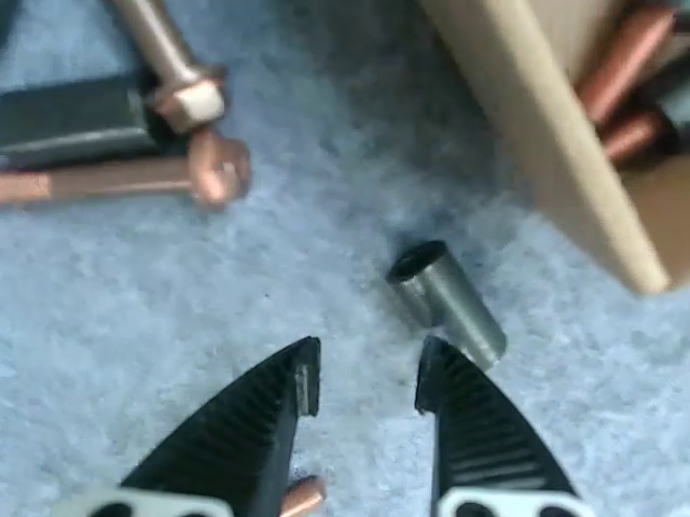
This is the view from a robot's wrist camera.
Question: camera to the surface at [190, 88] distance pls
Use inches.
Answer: The surface at [190, 88] sits about 4.1 inches away.

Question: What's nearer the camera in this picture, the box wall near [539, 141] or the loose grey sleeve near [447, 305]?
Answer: The box wall, it seems.

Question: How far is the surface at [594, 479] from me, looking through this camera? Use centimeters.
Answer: I'd estimate 16.1 centimeters.

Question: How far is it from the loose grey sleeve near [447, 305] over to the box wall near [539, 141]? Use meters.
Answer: About 0.050 meters.

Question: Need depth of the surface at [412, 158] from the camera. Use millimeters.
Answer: It's roughly 123 millimeters from the lens.

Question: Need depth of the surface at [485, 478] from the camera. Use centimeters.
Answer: Somewhere near 8.0 centimeters.

